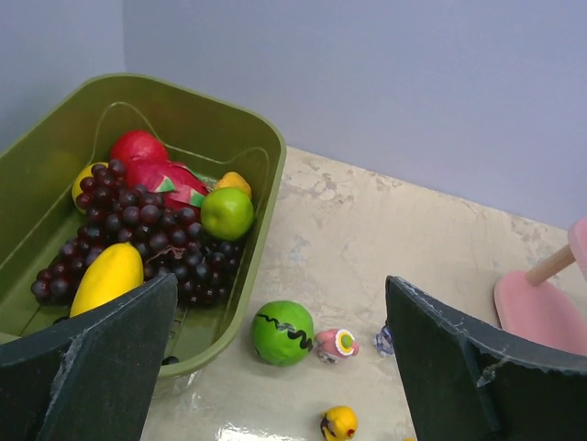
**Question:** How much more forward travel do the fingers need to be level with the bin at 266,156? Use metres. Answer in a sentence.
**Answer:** Projected onto the approach axis, the distance from the fingertips to the bin at 266,156 comes to 0.347 m.

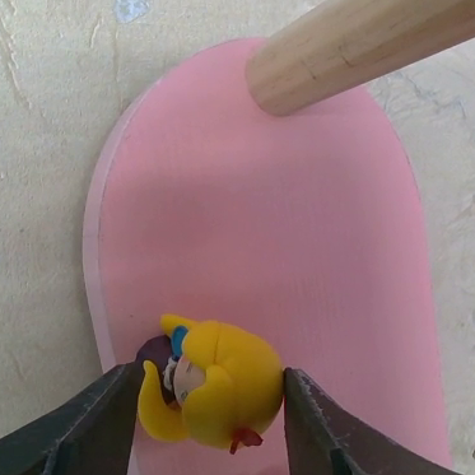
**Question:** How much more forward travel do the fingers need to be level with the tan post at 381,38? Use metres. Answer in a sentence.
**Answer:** Projected onto the approach axis, the distance from the fingertips to the tan post at 381,38 comes to 0.072 m.

